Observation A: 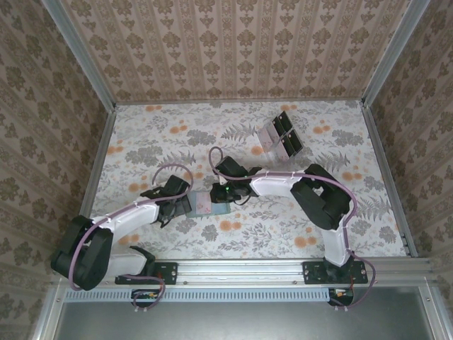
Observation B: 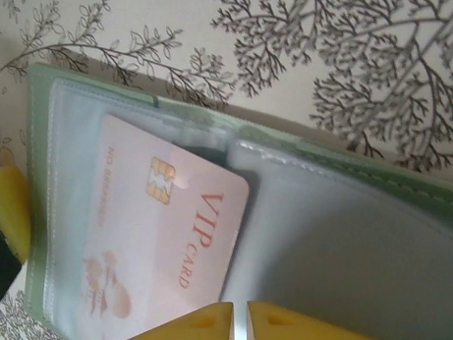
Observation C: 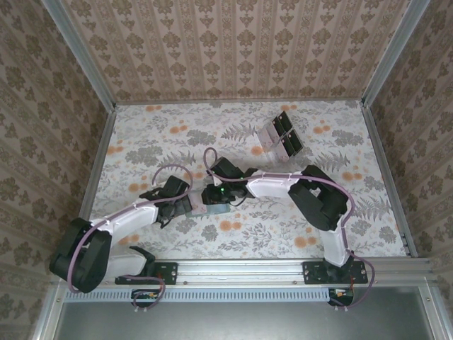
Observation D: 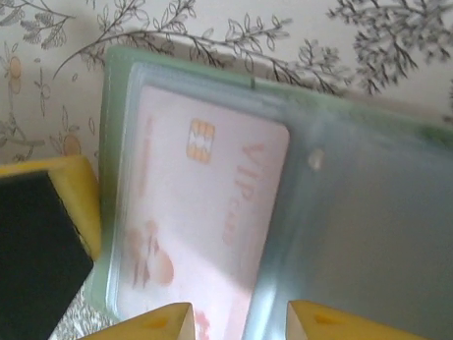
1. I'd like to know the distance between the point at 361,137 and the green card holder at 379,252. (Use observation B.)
26 mm.
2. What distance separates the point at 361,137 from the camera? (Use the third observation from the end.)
83 mm.
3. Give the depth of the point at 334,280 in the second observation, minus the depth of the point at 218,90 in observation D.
-22 mm.
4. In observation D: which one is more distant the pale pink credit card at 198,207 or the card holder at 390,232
The pale pink credit card.
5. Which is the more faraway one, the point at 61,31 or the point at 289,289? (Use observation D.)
The point at 61,31.
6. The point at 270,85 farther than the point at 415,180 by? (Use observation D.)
20 mm.
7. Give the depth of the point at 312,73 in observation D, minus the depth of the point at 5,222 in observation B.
-41 mm.
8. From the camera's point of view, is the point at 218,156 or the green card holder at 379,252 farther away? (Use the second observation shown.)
The point at 218,156.
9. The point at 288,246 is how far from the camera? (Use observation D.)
105 mm.
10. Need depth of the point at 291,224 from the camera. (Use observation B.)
96 mm.
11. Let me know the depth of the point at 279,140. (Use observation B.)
95 mm.
